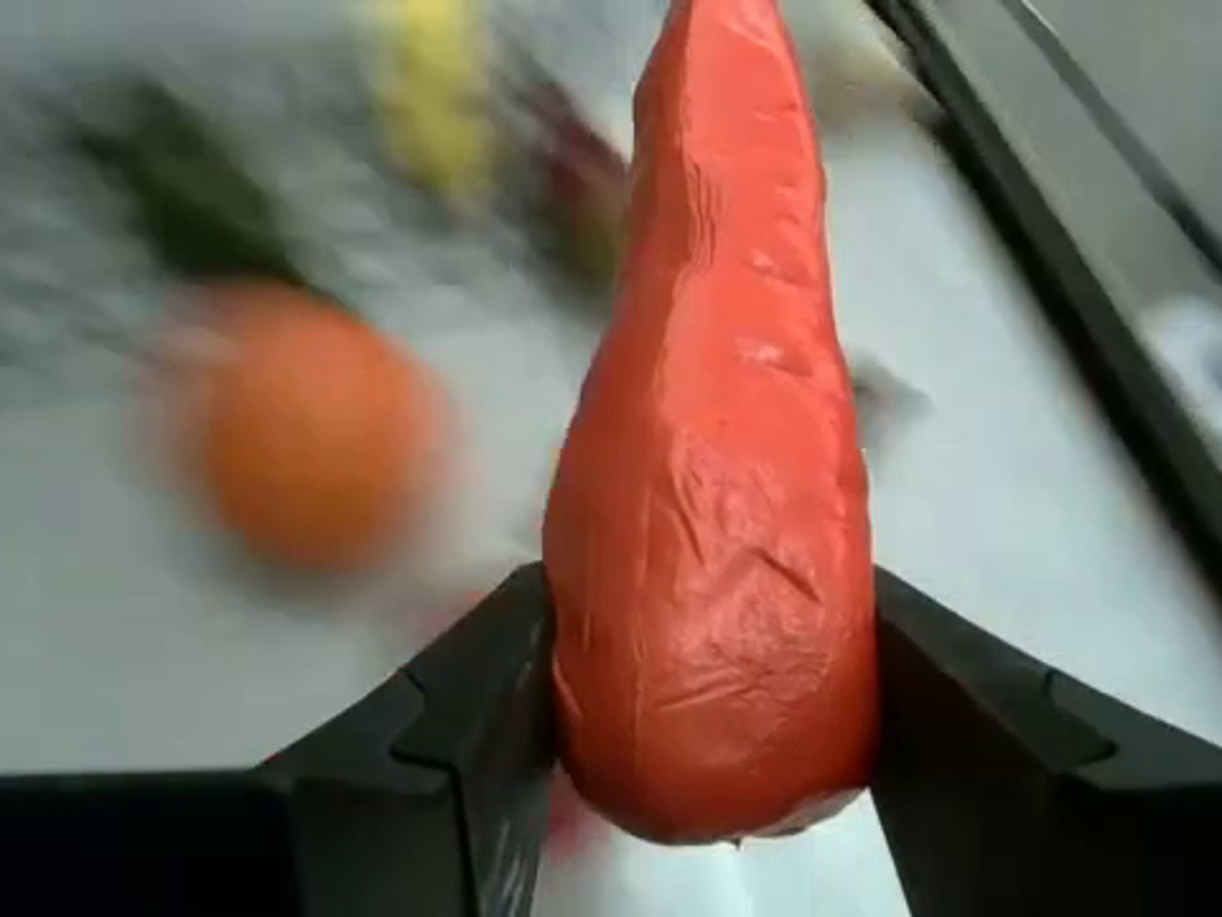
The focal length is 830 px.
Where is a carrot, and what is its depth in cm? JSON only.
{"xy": [703, 523], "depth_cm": 8.8}
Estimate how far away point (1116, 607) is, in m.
0.287
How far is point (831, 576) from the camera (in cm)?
8.8
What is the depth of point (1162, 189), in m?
1.732
